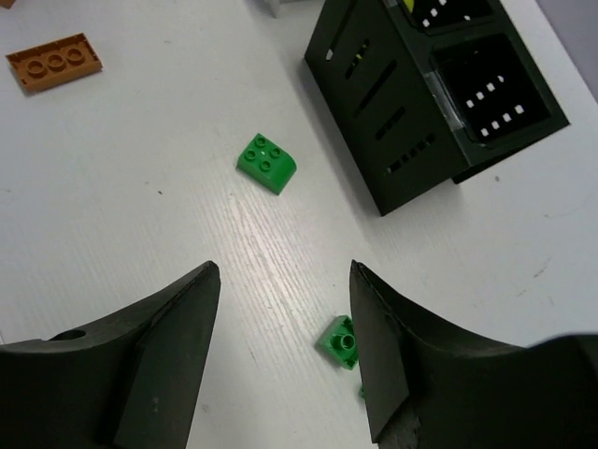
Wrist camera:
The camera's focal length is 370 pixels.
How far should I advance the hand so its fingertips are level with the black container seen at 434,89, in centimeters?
15.0 centimeters in the pointing direction.
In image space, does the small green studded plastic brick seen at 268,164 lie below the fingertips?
No.
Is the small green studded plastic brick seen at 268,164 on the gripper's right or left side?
Confirmed: left.
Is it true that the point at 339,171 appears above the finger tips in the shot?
Yes.
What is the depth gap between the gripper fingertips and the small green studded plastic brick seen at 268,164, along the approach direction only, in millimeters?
168 millimeters or so.
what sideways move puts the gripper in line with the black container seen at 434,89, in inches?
From here, 3.9 inches right.
